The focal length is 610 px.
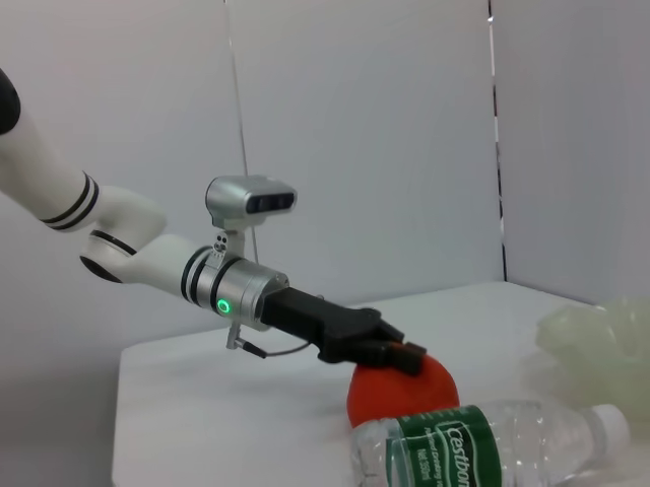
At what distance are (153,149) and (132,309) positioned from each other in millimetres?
219

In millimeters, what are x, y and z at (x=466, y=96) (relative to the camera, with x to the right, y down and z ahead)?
(208, -229, 952)

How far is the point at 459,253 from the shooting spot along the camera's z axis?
98.6cm

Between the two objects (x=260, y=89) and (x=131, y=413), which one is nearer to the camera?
(x=131, y=413)

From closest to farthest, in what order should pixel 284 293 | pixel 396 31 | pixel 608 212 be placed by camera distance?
pixel 284 293, pixel 608 212, pixel 396 31

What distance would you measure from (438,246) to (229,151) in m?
0.358

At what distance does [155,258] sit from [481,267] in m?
0.591

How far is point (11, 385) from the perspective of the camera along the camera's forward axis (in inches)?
31.72

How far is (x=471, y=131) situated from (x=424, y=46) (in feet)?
0.491

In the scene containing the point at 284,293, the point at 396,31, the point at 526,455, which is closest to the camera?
the point at 526,455

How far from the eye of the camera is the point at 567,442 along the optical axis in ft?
1.259

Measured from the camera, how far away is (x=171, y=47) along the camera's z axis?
0.819 m

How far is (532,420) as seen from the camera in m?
0.386

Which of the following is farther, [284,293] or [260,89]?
[260,89]

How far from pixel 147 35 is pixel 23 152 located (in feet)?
1.226

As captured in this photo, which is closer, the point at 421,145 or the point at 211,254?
the point at 211,254

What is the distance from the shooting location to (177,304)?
0.855 m

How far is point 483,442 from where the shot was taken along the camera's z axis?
36.5 cm

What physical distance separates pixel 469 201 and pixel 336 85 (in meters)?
0.280

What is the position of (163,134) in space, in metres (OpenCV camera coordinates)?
(-0.227, -0.149, 0.832)

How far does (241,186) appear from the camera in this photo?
0.523m

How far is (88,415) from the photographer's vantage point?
0.839m

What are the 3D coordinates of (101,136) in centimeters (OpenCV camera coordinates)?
(-30.1, -14.2, 80.9)
